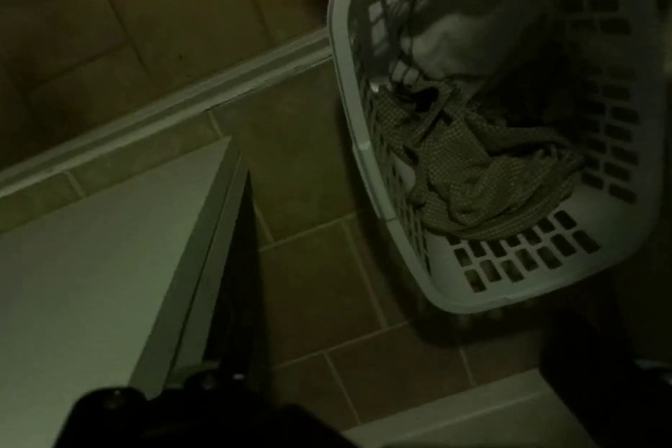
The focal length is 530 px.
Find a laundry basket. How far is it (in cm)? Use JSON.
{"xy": [451, 302], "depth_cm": 92.6}
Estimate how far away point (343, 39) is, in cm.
70.9
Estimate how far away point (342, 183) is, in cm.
106.5
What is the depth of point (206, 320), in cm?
52.3
